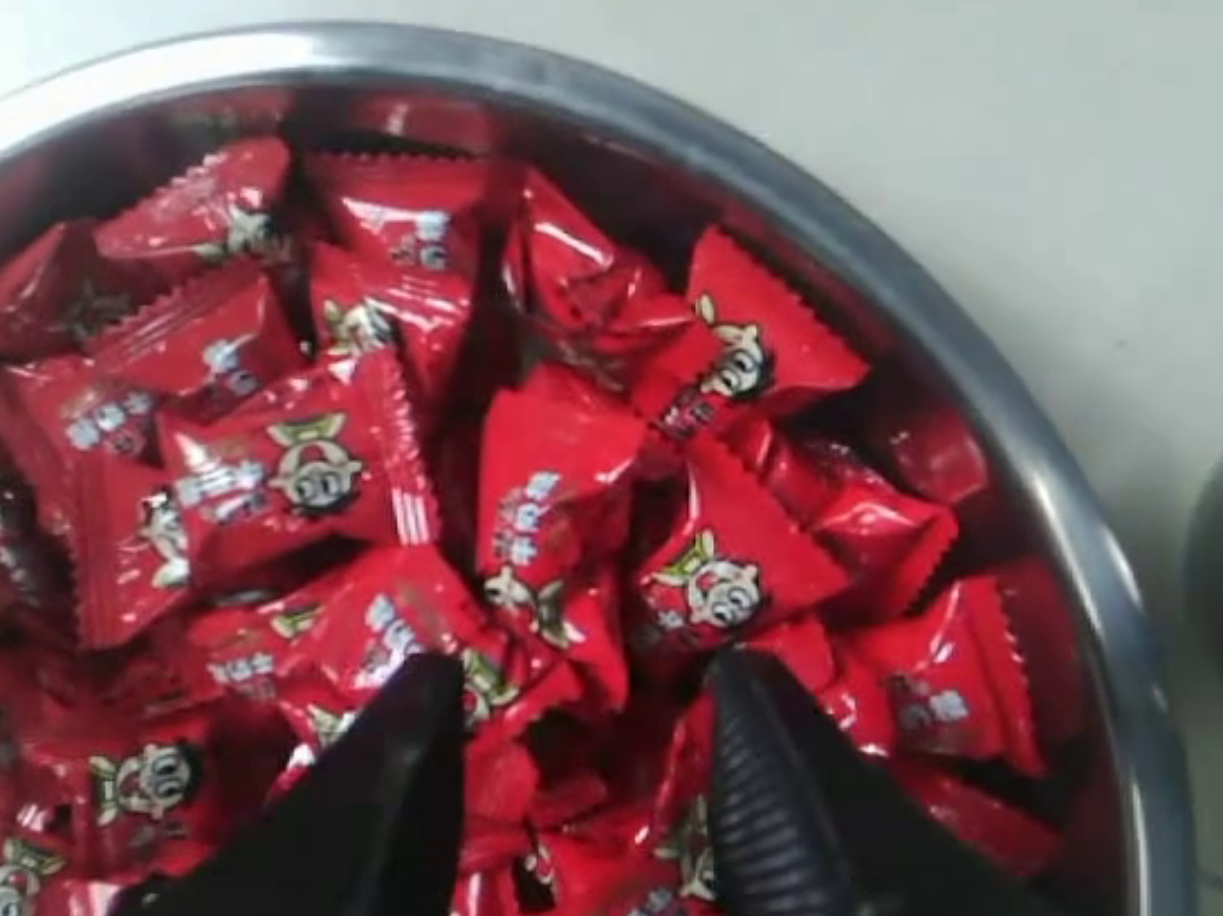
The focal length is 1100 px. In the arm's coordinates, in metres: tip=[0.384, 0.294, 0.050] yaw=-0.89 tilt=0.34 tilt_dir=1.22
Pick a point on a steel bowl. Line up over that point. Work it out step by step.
Steel bowl: at (88, 138)
Spot straight below the gripper: (644, 625)
Error right in the picture ≈ -0.083 m
Error up in the picture ≈ 0.071 m
Picture right, in the arm's axes = (cos(yaw), sin(yaw)) = (cos(-0.89), sin(-0.89)) = (0.629, -0.777)
Picture up, in the arm's axes = (-sin(yaw), cos(yaw)) = (0.777, 0.629)
Move = error right · picture right + error up · picture up = -0.083 · (0.629, -0.777) + 0.071 · (0.777, 0.629) = (0.003, 0.109) m
New position = tip + move = (0.384, 0.294) + (0.003, 0.109) = (0.387, 0.403) m
Length of the move = √(0.003² + 0.109²) = 0.109 m
Lined up before moving (within 0.02 m)? 0.109 ≥ 0.02, so no
